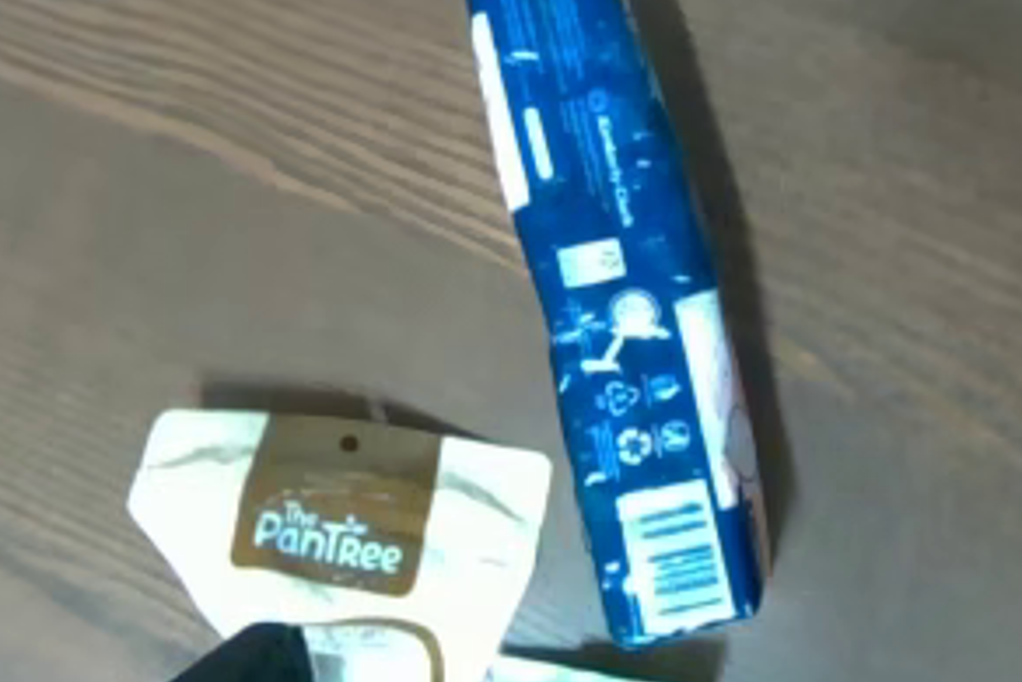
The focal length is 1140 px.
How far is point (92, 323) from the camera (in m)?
0.490
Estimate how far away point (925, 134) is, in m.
0.464
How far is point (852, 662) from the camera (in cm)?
43.5
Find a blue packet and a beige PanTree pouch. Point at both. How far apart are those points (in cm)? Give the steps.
Blue packet: pixel (593, 180), depth ≈ 40.4 cm
Beige PanTree pouch: pixel (337, 526), depth ≈ 42.4 cm
Gap across the image ≈ 15.9 cm
Depth gap = 42.4 - 40.4 = 2.0 cm
Distance = √(gap across the image² + depth gap²) = √(15.9² + 2.0²) = 16.0 cm
